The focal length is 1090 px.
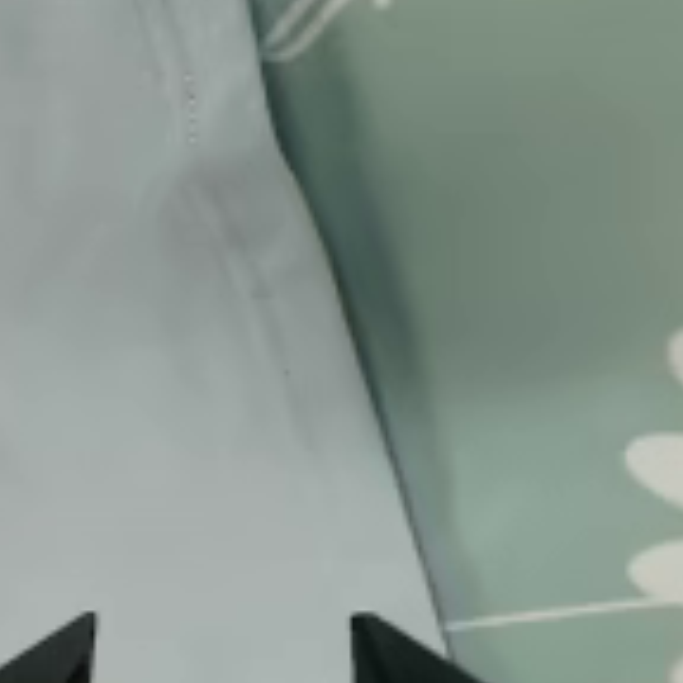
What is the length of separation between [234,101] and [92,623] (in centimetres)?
10.4

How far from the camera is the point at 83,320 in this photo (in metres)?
0.247

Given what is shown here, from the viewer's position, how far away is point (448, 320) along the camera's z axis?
0.211 m

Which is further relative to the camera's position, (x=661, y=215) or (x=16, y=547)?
(x=16, y=547)

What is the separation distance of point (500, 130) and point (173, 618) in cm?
14.2

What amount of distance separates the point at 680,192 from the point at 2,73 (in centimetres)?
14.1

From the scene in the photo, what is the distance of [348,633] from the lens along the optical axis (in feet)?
0.796

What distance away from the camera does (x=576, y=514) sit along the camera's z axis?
21.2cm

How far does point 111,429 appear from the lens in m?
0.253

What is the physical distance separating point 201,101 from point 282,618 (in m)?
0.117

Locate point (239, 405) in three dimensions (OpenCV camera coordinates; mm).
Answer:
(-22, 14, 236)

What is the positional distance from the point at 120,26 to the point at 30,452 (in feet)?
0.353

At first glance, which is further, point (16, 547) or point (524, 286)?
point (16, 547)

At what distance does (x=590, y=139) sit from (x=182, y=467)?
114 millimetres

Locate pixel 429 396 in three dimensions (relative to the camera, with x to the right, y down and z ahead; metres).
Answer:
(0.017, 0.011, 0.217)

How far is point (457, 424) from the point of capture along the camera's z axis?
0.708 feet

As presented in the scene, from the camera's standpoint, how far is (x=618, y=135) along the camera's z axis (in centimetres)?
19.0

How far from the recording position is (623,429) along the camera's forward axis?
20.4 centimetres

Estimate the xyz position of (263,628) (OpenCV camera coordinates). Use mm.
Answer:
(-18, 68, 252)

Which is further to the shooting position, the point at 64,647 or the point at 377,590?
the point at 377,590

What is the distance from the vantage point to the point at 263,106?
21.4 centimetres
